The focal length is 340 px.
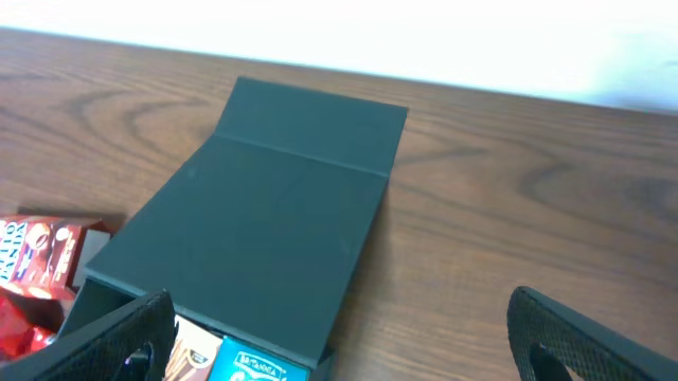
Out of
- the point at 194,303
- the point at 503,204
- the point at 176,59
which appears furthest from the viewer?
the point at 176,59

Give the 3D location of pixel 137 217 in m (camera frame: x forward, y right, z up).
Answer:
(0.302, -0.175, -0.025)

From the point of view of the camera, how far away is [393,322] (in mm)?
294

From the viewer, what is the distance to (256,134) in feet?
1.22

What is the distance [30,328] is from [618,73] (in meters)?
0.59

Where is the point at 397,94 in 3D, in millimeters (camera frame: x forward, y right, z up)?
(361, 65, 99)

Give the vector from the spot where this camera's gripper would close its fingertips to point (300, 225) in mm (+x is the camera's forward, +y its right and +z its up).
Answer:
(199, -30, 3)

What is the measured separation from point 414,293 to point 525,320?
22.2cm

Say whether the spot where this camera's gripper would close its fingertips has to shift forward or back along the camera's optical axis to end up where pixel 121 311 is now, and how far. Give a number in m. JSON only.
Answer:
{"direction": "back", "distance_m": 0.018}

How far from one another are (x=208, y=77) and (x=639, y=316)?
1.566 feet

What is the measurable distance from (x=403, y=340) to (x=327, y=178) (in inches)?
6.23

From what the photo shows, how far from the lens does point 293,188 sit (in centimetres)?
32.3

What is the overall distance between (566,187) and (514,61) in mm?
124

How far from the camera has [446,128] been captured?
0.34 m

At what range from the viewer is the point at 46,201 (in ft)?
1.30

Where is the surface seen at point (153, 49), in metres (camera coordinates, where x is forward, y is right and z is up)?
(0.443, -0.238, 0.182)

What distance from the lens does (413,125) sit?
347mm

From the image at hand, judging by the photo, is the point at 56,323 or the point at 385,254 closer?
the point at 385,254

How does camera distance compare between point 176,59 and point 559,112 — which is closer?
point 559,112

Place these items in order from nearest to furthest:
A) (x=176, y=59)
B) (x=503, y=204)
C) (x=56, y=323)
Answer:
(x=503, y=204) < (x=56, y=323) < (x=176, y=59)

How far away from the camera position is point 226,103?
39.6 cm

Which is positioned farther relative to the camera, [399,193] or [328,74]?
[328,74]

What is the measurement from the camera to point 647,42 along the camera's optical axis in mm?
265

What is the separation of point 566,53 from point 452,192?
15.2cm

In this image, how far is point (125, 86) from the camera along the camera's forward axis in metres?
0.43

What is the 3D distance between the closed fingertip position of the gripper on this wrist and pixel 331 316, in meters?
0.15

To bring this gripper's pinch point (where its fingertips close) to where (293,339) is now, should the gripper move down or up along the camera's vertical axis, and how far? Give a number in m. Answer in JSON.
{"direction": "down", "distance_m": 0.067}
